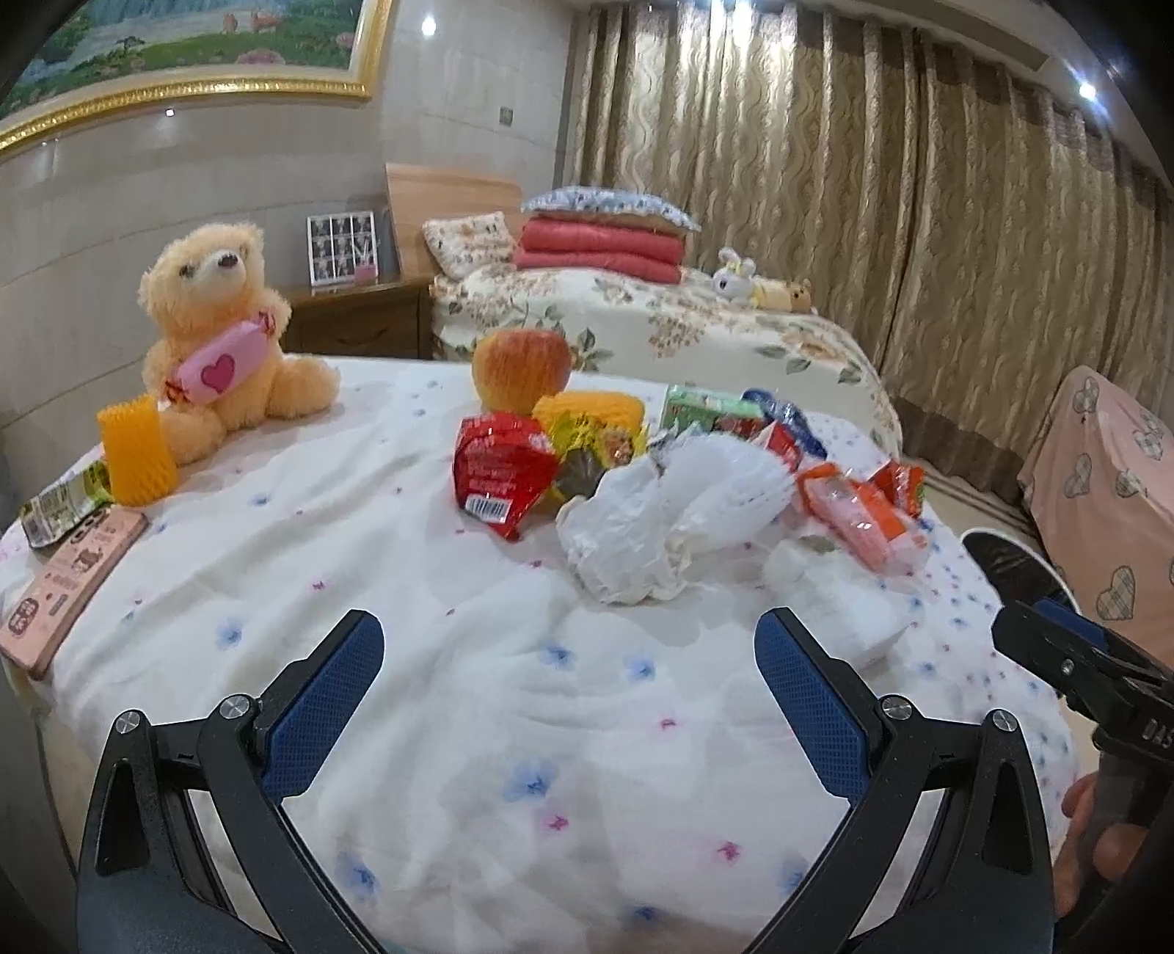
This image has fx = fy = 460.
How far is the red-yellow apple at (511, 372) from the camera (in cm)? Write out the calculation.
Real span ≈ 8.6 cm
Opposite edges: (472, 372), (570, 372)
Span in pixels = 570 − 472 = 98 px
Distance = focal length × real span / span in pixels = 460 × 8.6 / 98 = 40.4 cm
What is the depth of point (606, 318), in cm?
113.3
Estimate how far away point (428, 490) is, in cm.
28.6
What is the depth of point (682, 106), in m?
1.61
